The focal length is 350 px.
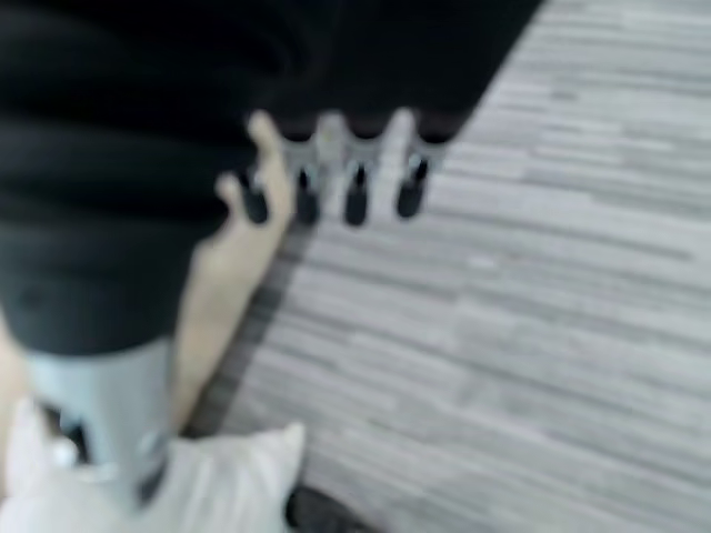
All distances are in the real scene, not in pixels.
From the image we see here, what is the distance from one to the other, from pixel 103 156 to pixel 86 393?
0.09m

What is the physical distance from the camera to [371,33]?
0.07 meters

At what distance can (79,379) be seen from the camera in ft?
0.32

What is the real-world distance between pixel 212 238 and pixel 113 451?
0.396ft

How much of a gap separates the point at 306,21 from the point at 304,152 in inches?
2.52

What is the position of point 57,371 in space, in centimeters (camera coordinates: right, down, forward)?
(-7.3, 2.3, 9.1)

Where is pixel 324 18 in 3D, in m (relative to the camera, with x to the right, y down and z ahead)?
(-0.003, -0.053, 0.071)

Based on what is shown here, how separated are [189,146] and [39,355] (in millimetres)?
73

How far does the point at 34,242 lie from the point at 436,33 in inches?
3.52

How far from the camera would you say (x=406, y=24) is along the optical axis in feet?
0.21

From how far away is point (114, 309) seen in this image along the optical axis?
0.284 ft

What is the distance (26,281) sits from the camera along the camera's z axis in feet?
0.25

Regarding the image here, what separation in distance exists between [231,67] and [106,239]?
4.3cm

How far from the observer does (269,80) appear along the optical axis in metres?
0.07

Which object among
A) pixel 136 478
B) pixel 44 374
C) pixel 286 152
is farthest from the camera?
pixel 136 478

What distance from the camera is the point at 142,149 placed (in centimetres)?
6.5

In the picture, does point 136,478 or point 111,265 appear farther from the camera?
point 136,478

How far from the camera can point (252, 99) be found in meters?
0.07

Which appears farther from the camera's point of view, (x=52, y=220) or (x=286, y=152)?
(x=286, y=152)

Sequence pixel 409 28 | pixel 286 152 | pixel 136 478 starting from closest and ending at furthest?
pixel 409 28 → pixel 286 152 → pixel 136 478

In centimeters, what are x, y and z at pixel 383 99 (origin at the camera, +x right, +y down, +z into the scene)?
(1.1, -4.3, 8.3)

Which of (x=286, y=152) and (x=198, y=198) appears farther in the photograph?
(x=286, y=152)

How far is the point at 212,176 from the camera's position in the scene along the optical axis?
77 mm
